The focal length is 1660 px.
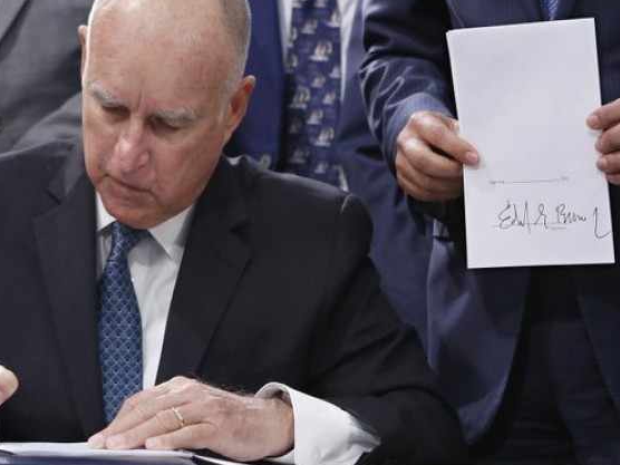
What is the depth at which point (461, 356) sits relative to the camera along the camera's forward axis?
2.75 m

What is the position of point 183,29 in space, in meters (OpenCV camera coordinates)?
(-0.19, -0.31, 2.49)

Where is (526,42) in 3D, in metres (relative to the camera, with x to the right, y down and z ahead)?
(0.33, -0.29, 2.52)

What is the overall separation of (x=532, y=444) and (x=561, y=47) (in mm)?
655

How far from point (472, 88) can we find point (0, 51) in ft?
4.40

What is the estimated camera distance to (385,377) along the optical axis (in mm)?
2539

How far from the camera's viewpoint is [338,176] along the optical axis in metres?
3.66

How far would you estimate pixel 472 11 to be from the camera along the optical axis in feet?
8.92

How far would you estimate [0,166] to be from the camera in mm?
2683

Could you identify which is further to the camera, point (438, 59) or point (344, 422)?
point (438, 59)

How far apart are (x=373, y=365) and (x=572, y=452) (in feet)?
1.31

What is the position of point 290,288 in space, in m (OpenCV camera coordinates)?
(-0.03, 0.09, 2.60)

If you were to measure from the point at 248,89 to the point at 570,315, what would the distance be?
63 cm

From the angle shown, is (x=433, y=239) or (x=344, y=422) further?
(x=433, y=239)

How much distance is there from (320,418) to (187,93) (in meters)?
0.56

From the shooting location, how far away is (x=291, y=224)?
105 inches

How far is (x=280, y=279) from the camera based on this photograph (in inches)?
103

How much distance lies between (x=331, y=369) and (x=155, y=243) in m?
0.34

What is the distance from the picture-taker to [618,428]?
2.64m

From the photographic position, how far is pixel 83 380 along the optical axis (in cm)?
245
